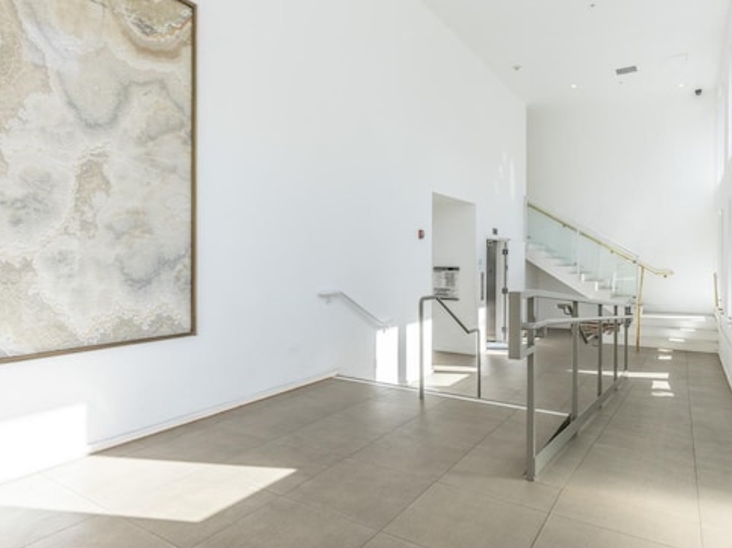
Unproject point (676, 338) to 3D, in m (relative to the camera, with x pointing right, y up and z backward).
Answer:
(5.77, -1.19, -9.72)

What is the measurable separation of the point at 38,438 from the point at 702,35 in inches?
414

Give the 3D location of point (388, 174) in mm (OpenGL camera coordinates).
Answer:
(283, 1286, -6489)

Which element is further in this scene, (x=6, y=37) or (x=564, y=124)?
(x=564, y=124)

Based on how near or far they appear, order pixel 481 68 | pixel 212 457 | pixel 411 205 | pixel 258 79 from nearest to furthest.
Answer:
pixel 212 457
pixel 258 79
pixel 411 205
pixel 481 68

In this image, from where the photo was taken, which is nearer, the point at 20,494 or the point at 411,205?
the point at 20,494

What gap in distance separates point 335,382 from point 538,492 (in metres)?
2.68

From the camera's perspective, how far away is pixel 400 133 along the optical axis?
680cm

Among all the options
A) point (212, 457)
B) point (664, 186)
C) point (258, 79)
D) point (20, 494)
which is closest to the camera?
point (20, 494)

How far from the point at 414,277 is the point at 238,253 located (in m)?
3.38

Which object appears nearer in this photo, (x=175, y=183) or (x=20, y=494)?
(x=20, y=494)

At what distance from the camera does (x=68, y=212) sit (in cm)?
304

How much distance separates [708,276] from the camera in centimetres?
1131

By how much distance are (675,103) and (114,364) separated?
12650 millimetres

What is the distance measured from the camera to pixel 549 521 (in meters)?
2.53

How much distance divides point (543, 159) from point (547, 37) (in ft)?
16.1

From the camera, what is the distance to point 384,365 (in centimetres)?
635

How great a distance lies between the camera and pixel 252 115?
14.3ft

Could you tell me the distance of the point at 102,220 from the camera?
10.6ft

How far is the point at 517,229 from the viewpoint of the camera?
11.5 metres

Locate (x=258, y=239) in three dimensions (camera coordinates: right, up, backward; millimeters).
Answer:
(-969, 308, -4454)

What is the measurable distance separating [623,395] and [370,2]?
5435mm

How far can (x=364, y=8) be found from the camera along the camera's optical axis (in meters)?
6.04
